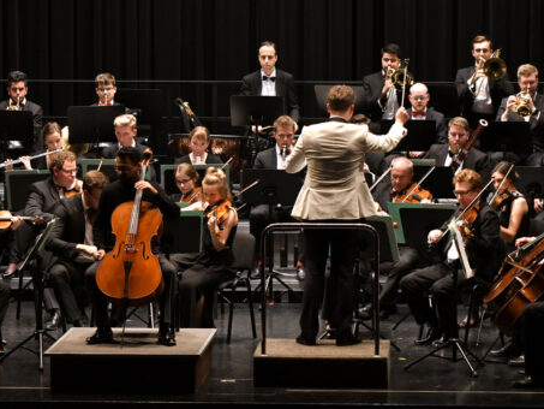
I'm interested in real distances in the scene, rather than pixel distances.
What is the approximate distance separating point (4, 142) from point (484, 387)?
23.3 ft

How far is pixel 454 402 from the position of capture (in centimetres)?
1101

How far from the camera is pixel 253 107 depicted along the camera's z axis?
18.0m

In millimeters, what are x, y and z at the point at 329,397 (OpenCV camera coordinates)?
(293, 979, 11004)

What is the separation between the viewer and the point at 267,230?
36.0 feet

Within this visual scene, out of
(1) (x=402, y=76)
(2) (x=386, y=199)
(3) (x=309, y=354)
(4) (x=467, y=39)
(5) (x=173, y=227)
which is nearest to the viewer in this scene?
(3) (x=309, y=354)

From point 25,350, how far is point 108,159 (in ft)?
11.9

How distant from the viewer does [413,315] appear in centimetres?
1429

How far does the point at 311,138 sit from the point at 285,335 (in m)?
3.13

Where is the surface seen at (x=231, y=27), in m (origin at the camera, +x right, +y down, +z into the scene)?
(-0.45, -1.95, 23.82)

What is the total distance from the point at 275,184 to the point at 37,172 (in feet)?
5.70

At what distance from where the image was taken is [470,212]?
13.4 metres

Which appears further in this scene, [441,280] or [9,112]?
[9,112]

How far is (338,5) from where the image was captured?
2354 centimetres

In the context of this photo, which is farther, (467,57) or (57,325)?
(467,57)

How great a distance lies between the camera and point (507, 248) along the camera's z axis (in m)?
13.7

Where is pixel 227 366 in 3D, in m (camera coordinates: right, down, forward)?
(-0.26, 0.94, 12.63)

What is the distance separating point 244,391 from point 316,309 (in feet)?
1.93

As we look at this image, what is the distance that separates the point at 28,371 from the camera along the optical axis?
12.4 m

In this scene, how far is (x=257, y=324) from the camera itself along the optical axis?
15.1 metres

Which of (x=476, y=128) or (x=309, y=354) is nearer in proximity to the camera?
(x=309, y=354)

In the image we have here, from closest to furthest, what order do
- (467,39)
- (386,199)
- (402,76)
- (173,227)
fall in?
(173,227) → (386,199) → (402,76) → (467,39)

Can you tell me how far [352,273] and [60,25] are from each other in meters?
12.7
